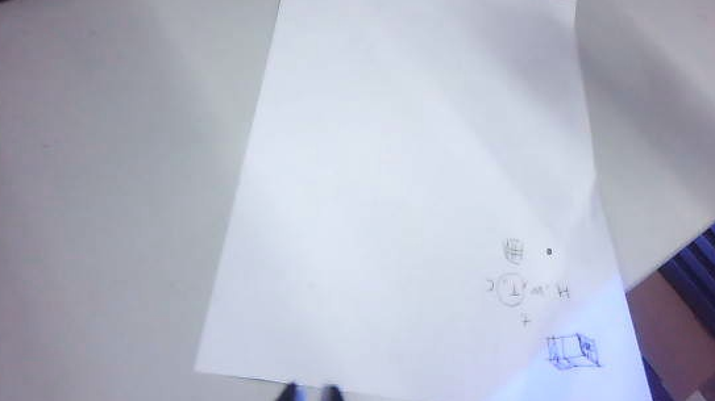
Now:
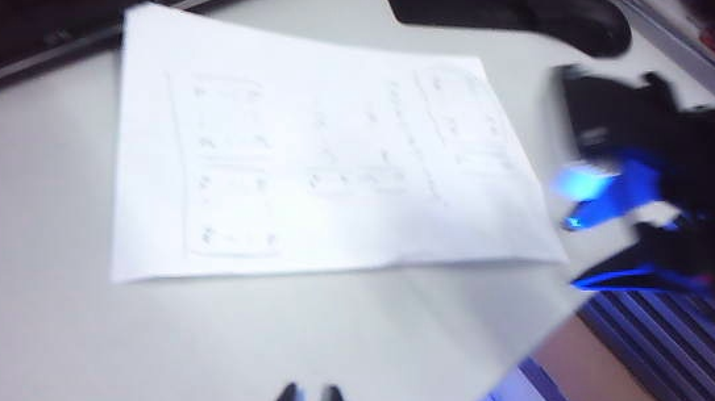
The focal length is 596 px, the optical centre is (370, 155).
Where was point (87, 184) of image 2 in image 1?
[169, 82]
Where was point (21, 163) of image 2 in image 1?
[102, 55]
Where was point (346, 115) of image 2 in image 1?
[440, 23]
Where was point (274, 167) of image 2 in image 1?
[361, 76]
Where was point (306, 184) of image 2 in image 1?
[394, 97]
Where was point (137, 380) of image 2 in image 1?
[220, 287]
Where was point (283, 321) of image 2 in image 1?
[369, 239]
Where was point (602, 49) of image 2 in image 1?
out of view
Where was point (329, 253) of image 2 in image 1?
[418, 171]
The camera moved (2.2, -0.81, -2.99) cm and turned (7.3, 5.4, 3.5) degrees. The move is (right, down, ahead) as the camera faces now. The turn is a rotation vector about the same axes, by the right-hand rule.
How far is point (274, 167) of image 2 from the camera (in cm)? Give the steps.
Match in image 1: (361, 76)
Lens distortion: small
Without the rotation = (361, 76) rotated by (-7.3, -5.4, -3.5) degrees = (302, 155)
Parallax in x = 302 - 274 = 28 px
Pixels from centre = 302 - 370 = -68 px
Depth = (focal length * move right - pixels from centre * move ahead) / parallax = (596 * 2.2 - (-68) * (-2.99)) / 28 = (1311.2 - 203.32) / 28 = 1107.88 / 28 = 39.6 cm
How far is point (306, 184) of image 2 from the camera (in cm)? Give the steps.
Match in image 1: (394, 97)
Lens distortion: small
Without the rotation = (394, 97) rotated by (-7.3, -5.4, -3.5) degrees = (337, 173)
Parallax in x = 337 - 306 = 31 px
Pixels from centre = 337 - 370 = -33 px
Depth = (focal length * move right - pixels from centre * move ahead) / parallax = (596 * 2.2 - (-33) * (-2.99)) / 31 = (1311.2 - 98.67) / 31 = 1212.53 / 31 = 39.1 cm
